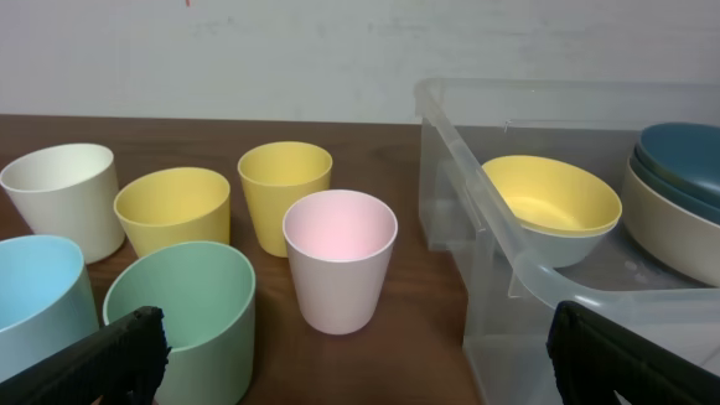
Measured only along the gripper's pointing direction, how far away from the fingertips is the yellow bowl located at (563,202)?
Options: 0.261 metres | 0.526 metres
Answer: 0.261 metres
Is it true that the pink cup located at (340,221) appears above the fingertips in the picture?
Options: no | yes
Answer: yes
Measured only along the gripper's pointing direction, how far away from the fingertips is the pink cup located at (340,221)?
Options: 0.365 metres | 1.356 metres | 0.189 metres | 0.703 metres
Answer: 0.189 metres
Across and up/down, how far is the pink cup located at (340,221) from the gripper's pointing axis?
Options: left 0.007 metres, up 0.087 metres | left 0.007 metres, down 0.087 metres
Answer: left 0.007 metres, down 0.087 metres
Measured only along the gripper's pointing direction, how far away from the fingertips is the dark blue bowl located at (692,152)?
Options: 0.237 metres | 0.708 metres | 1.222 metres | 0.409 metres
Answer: 0.237 metres
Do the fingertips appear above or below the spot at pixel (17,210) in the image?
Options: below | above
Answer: below
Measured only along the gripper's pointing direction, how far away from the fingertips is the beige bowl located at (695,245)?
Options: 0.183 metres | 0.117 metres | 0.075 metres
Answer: 0.183 metres
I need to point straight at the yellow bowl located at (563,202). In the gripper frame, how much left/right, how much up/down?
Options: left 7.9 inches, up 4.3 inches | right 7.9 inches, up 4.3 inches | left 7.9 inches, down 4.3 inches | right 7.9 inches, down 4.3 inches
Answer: right 7.9 inches, down 4.3 inches
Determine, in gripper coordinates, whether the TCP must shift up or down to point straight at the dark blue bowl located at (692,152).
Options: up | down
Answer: down
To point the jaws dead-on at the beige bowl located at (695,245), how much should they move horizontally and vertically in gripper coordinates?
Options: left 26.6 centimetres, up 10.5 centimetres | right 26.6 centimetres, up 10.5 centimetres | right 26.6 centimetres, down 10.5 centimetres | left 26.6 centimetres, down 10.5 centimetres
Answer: right 26.6 centimetres, down 10.5 centimetres
